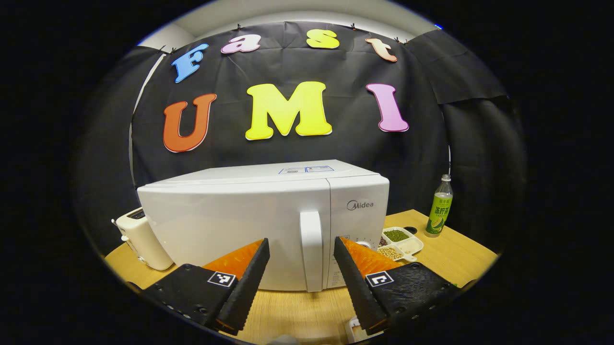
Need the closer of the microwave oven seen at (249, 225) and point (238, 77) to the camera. The microwave oven seen at (249, 225)
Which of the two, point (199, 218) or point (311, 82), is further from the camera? Point (311, 82)
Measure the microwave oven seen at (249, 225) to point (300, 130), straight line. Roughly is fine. About 50 cm
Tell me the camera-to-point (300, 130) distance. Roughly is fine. About 58 cm
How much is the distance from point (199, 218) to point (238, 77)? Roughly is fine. About 69 cm
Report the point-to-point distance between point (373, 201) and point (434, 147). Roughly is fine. About 68 cm
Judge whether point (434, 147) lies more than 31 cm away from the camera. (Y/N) Y
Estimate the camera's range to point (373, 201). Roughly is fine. About 15 cm
